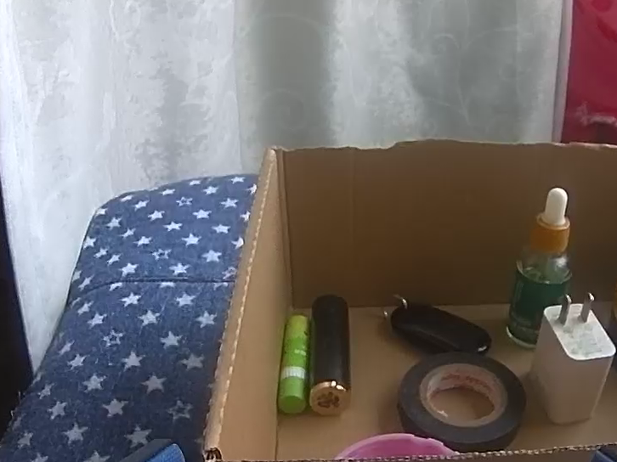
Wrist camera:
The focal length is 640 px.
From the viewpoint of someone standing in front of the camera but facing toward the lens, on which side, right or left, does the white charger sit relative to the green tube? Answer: left
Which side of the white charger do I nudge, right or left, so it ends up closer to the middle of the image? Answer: right
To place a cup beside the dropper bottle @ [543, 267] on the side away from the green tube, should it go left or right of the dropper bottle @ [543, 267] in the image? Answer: right
